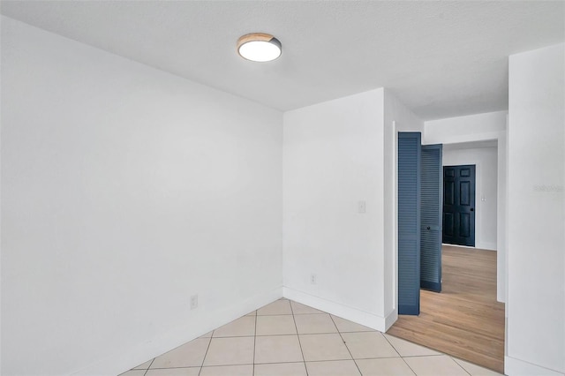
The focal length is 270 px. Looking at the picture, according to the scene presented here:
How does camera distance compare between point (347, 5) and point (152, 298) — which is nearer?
point (347, 5)

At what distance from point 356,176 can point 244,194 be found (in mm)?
1237

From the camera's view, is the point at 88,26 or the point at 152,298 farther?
the point at 152,298

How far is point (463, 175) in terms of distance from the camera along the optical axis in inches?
255

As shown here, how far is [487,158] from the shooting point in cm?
620

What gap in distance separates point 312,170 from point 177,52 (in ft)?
6.13

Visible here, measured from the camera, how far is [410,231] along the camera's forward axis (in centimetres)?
305

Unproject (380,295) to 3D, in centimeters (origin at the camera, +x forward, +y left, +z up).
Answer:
(273, -97, -107)

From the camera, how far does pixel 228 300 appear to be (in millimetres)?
2859

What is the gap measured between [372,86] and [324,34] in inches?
42.7

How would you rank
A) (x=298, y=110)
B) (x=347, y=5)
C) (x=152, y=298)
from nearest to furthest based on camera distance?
(x=347, y=5) → (x=152, y=298) → (x=298, y=110)

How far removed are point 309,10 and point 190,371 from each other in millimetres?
2593

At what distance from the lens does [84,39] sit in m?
1.87

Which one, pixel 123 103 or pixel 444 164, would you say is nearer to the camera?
pixel 123 103

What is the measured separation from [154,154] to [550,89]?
301 cm

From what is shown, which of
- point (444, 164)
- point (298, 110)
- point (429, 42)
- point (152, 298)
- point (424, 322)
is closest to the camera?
point (429, 42)

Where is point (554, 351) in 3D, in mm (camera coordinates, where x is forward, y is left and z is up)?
(1865, -1854, -1115)

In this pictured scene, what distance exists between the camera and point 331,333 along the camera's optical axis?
2.65 metres

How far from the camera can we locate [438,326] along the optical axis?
9.16 feet

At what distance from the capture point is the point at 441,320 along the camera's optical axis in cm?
290

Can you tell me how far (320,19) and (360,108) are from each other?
1.39 metres

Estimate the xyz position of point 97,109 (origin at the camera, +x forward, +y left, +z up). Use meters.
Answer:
(1.98, 1.34, 0.57)

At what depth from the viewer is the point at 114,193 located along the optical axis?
207cm
